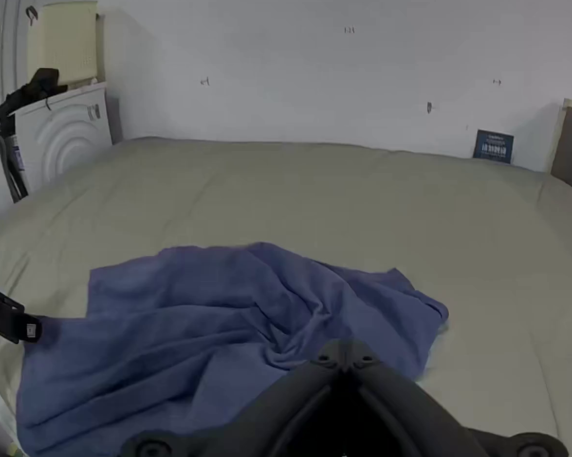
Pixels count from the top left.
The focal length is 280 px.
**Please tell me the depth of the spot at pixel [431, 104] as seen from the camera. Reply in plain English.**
The z-distance from the camera to the spot at pixel [431, 104] is 909 mm.

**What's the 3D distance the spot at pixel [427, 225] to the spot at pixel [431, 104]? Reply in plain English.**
A straight line from the spot at pixel [427, 225] to the spot at pixel [431, 104] would be 698 mm long.

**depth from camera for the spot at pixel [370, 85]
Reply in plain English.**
The photo places the spot at pixel [370, 85] at a depth of 950 mm.

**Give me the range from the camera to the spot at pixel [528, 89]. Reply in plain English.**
The spot at pixel [528, 89] sits 717 mm from the camera.

